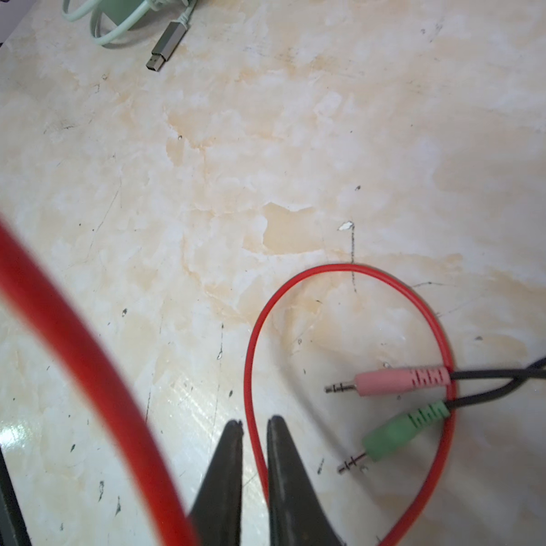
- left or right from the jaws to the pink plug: right
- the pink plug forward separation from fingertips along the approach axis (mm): 28
